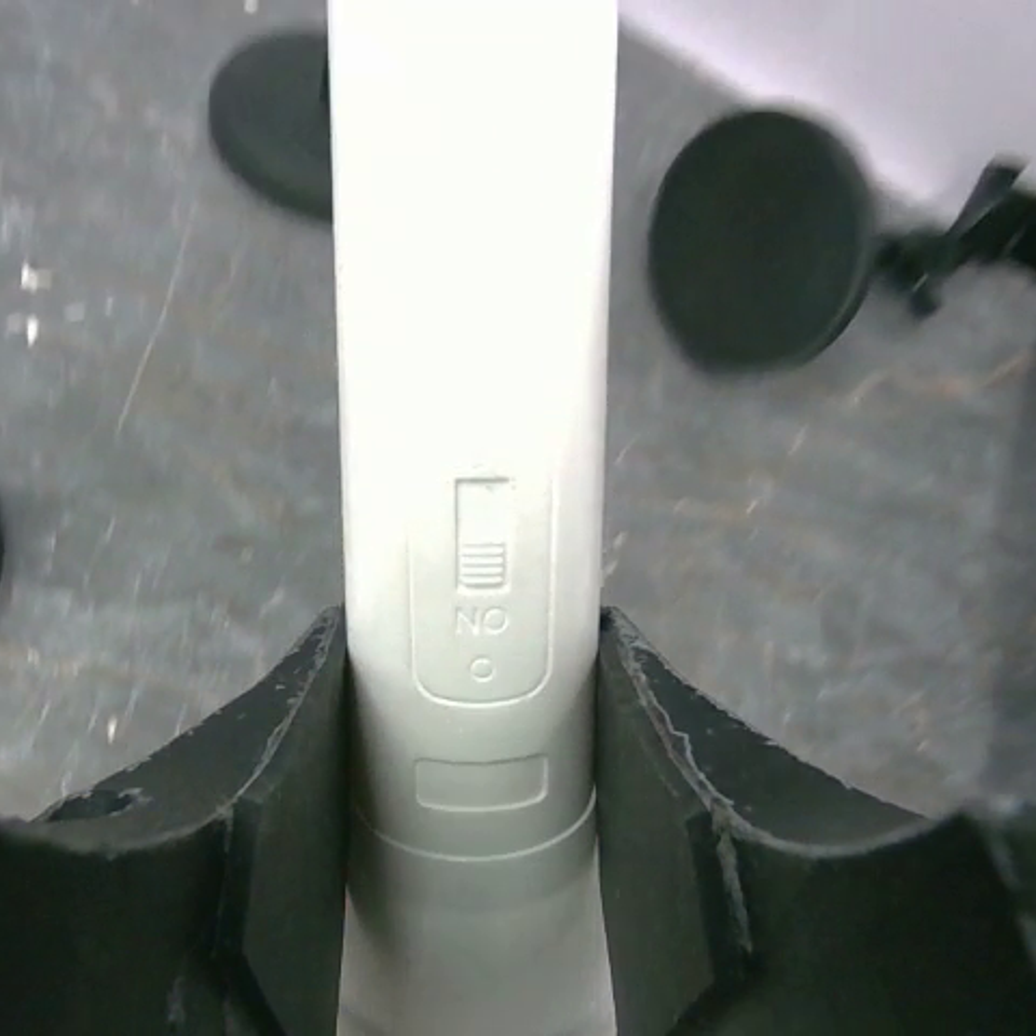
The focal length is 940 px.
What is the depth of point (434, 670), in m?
0.114
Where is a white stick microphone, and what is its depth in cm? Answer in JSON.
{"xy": [469, 80], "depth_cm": 9.8}
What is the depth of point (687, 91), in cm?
52.9
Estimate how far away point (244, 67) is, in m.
0.425
